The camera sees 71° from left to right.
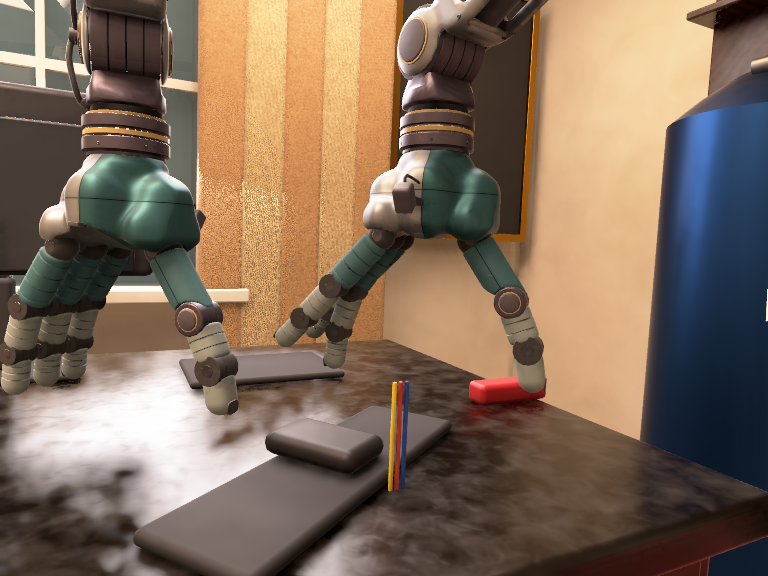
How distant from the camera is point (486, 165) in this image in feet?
9.870

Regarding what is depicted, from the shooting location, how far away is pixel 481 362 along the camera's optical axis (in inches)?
131.49

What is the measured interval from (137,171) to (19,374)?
0.258 metres

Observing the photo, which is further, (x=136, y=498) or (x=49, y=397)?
(x=49, y=397)

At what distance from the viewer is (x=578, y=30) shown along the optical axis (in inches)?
116.58

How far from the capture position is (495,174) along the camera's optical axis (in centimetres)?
304.2

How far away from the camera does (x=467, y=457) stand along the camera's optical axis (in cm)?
75.9

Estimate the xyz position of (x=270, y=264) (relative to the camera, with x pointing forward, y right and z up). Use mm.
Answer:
(2456, -520, 108)

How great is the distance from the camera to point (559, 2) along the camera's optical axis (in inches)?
121.54

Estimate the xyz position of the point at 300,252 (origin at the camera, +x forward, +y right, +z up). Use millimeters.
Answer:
(2514, -391, 166)

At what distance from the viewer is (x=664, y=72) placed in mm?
2498

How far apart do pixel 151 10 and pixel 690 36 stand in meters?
2.596

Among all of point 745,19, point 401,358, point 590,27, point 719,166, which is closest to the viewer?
point 401,358

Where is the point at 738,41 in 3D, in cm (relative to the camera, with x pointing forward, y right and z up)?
(196.1, 129.5, 90.1)

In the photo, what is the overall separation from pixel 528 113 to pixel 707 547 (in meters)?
2.818

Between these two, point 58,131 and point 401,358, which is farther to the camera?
point 401,358

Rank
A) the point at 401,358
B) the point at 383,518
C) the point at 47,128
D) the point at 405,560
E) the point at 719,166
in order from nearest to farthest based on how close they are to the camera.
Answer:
the point at 405,560
the point at 383,518
the point at 47,128
the point at 401,358
the point at 719,166

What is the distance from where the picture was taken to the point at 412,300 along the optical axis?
10.090 feet

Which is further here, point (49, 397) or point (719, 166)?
point (719, 166)

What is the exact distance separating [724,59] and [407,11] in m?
1.453

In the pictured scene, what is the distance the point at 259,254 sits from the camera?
2.429m

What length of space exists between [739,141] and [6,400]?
5.845ft

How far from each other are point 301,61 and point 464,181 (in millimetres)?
2121
